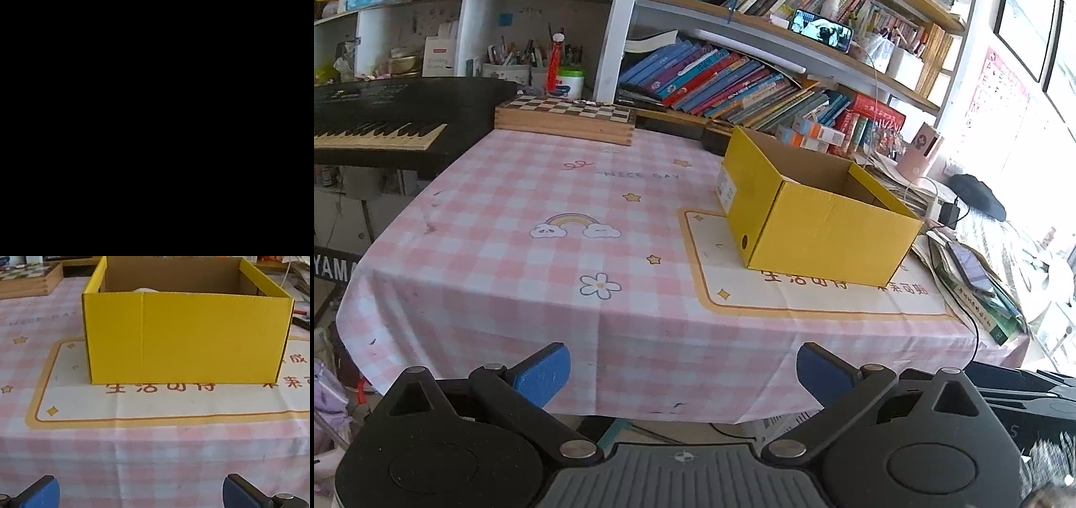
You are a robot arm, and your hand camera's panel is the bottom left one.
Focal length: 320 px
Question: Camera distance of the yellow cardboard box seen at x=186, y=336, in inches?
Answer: 14.5

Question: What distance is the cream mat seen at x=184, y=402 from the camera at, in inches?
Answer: 14.9

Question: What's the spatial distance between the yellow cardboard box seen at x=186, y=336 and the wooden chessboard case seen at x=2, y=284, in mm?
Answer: 522

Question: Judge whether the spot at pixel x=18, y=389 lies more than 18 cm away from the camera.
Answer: yes

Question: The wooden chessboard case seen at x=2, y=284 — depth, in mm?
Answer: 671

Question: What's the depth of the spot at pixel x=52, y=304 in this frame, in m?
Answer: 0.649

